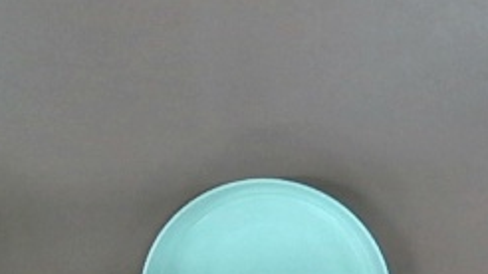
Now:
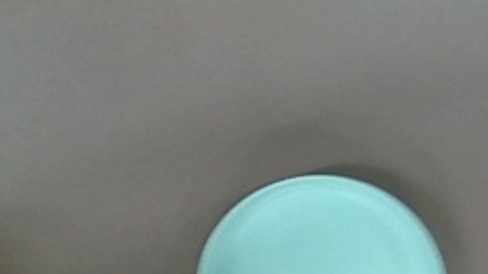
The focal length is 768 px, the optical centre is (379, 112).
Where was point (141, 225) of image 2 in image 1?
[100, 197]
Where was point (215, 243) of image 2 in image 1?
[171, 230]
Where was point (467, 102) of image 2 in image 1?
[450, 138]
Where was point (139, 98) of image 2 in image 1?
[127, 68]
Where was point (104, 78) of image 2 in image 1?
[96, 42]
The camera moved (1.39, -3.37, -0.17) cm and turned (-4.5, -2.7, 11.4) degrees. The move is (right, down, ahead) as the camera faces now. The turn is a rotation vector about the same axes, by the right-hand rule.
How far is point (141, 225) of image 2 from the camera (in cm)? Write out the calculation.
Same point in image 1: (100, 197)
Lens distortion: small
Without the rotation = (100, 197) rotated by (4.5, 2.7, -11.4) degrees = (158, 184)
Disparity in y = 184 − 225 = -41 px
Pixels from centre = 184 − 112 = 72 px
Depth = (focal length × move down − pixels from centre × move ahead) / disparity = (768 × (-3.37) − 72 × (-0.17)) / (-41) = (-2588.16 − (-12.24)) / (-41) = -2575.92 / (-41) = 62.8 cm
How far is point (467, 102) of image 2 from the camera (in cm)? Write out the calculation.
Same point in image 1: (450, 138)
Lens distortion: small
Without the rotation = (450, 138) rotated by (4.5, 2.7, -11.4) degrees = (484, 60)
Disparity in y = 60 − 102 = -42 px
Pixels from centre = 60 − 112 = -52 px
Depth = (focal length × move down − pixels from centre × move ahead) / disparity = (768 × (-3.37) − (-52) × (-0.17)) / (-42) = (-2588.16 − 8.84) / (-42) = -2597 / (-42) = 61.8 cm
